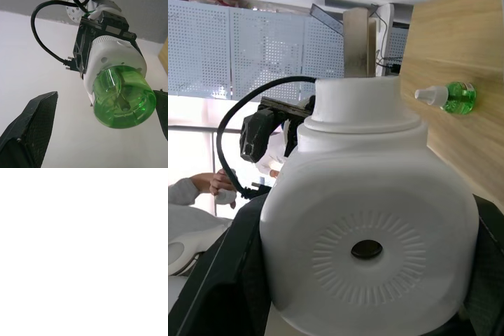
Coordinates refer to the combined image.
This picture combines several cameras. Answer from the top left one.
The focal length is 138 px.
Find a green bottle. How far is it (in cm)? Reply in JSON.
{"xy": [124, 98], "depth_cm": 9.8}
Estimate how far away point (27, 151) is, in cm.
5.9
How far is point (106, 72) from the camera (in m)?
0.11
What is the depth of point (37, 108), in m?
0.07
